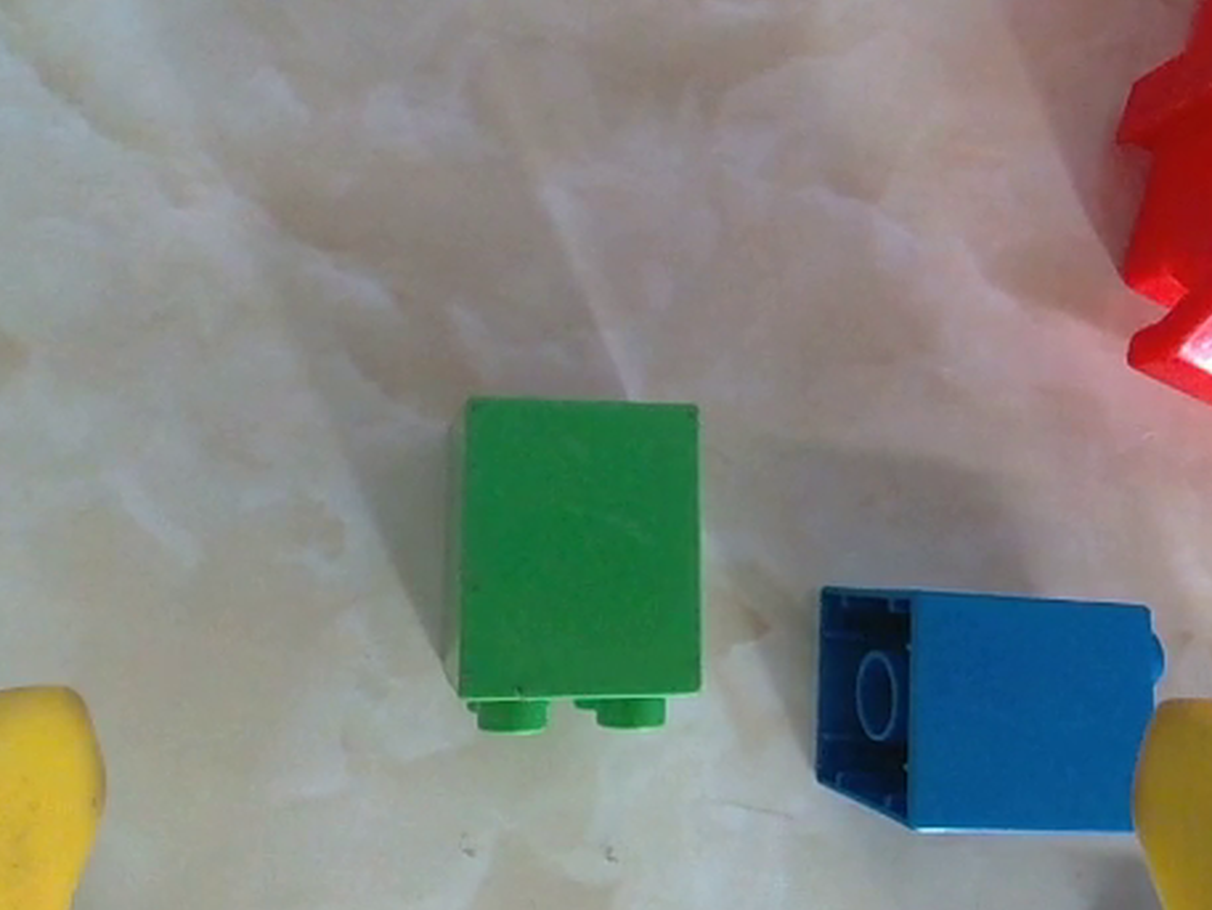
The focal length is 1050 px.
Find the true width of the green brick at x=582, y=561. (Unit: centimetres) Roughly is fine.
3 centimetres
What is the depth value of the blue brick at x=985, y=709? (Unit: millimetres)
143 millimetres
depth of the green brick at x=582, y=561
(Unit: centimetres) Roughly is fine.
13 centimetres
